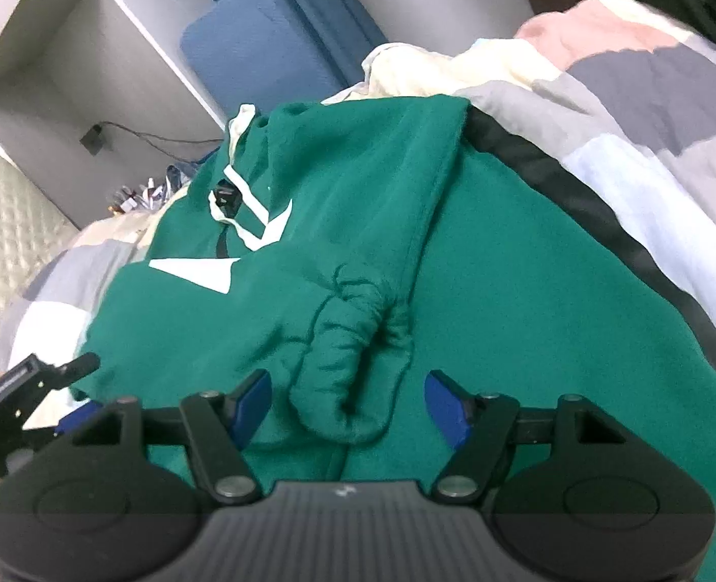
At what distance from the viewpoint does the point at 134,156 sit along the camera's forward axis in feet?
4.33

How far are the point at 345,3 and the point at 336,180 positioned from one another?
199.3 cm

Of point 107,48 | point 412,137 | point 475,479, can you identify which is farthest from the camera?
point 107,48

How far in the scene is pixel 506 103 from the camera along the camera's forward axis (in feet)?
0.95

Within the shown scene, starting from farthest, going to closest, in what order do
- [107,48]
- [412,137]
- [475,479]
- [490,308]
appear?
1. [107,48]
2. [412,137]
3. [490,308]
4. [475,479]

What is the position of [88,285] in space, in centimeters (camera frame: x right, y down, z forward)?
(-55.4, -1.1, 63.4)

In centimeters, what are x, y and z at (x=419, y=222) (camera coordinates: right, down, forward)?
(4.1, -4.6, 24.6)

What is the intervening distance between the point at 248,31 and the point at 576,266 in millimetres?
1401

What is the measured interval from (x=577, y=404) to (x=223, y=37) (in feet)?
4.94

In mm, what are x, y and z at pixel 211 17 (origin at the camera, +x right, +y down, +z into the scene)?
(-527, -1004, 1035)

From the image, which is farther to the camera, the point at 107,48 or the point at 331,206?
the point at 107,48

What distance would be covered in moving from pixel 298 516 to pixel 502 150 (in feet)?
0.91

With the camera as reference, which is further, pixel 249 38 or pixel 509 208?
pixel 249 38

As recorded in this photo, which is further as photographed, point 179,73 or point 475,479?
point 179,73

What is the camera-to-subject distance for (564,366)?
163 mm

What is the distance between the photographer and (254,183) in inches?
19.60

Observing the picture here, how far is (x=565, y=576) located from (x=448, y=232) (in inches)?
8.85

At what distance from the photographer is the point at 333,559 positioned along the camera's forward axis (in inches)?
1.66

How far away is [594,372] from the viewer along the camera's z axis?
15.3cm

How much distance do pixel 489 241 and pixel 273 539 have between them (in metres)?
0.21

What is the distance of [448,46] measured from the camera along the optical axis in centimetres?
192.0

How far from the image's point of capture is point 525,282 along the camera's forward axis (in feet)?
0.65

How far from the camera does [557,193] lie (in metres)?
0.21
